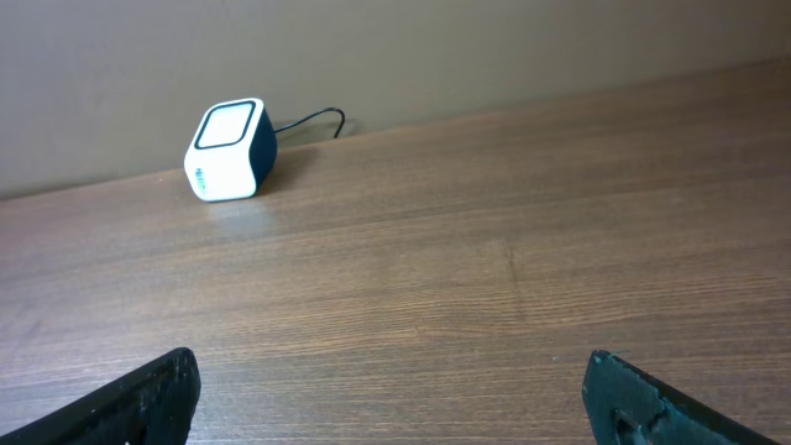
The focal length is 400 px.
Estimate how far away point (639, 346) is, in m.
0.241
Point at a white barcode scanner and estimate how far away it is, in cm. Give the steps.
Location: (231, 152)
Opposite edges: (184, 158), (275, 143)
Size in the image = sqrt((275 - 184)^2 + (158 - 143)^2) = 92 px
Physical size ≈ 11.3 cm
Depth = focal length * physical size / size in the image = 400 * 11.3 / 92 = 49.1 cm
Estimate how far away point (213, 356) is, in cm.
30.2
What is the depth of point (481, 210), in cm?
38.5
